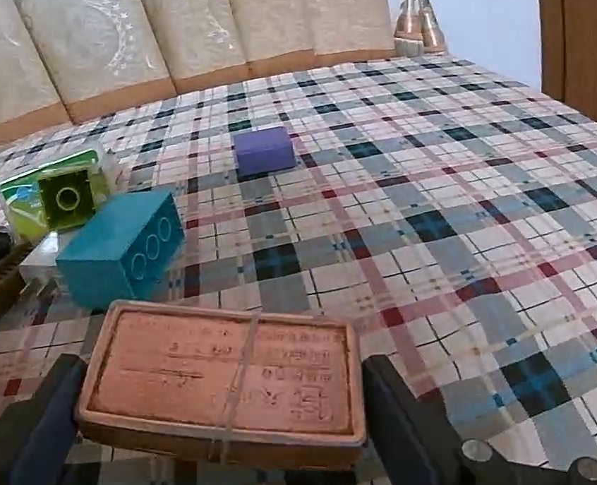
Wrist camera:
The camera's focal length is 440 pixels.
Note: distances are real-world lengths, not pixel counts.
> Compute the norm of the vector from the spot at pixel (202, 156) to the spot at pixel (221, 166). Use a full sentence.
The distance separating the spot at pixel (202, 156) and the spot at pixel (221, 166) is roughly 0.029 m.
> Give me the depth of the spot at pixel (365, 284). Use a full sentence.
The spot at pixel (365, 284) has a depth from the camera of 0.190 m.
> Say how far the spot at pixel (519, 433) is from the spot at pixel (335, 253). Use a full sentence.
Taking depth into account, the spot at pixel (519, 433) and the spot at pixel (335, 253) are 0.122 m apart.
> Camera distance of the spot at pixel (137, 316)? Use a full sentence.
The scene depth at the spot at pixel (137, 316) is 0.117 m.
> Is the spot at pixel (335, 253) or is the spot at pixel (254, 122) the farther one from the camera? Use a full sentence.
Ranking the spot at pixel (335, 253) and the spot at pixel (254, 122) by depth, the farther comes out as the spot at pixel (254, 122).
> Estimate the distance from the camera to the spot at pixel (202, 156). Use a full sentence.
From the viewpoint of this photo, the spot at pixel (202, 156) is 0.337 m away.
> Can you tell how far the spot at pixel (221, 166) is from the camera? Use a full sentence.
The z-distance from the camera to the spot at pixel (221, 166) is 0.318 m.
